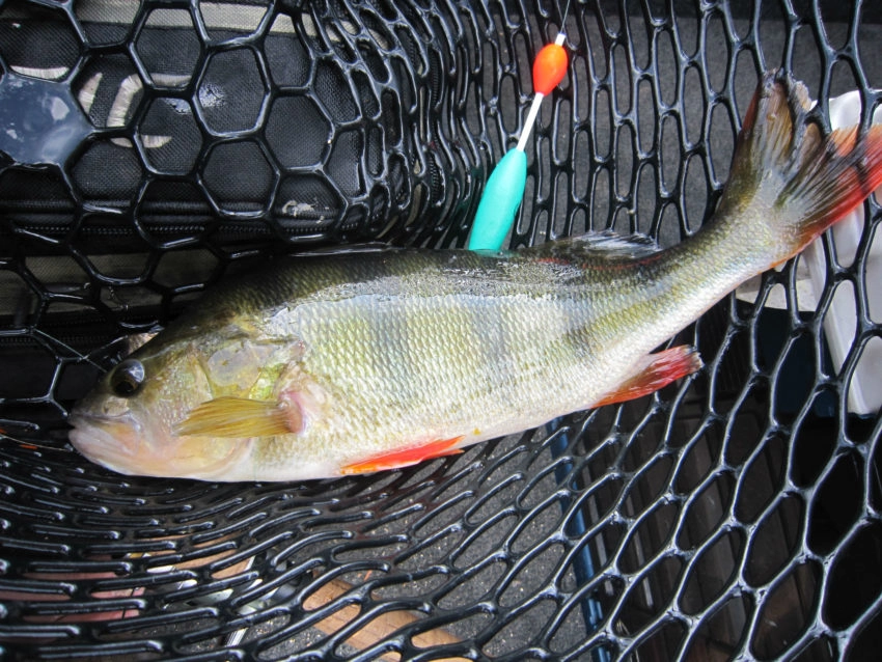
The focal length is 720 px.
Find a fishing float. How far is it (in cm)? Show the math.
Location: (516, 157)
Edge pixels: (483, 248), (568, 5)
Span in pixels = sqrt((568 - 483)^2 + (248 - 5)^2) = 257 px
Physical span: about 10.3 cm
Depth = focal length * physical span / span in pixels = 720 * 10.3 / 257 = 28.9 cm
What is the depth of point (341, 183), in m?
0.24
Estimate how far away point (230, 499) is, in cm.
26.3
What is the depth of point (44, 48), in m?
0.21
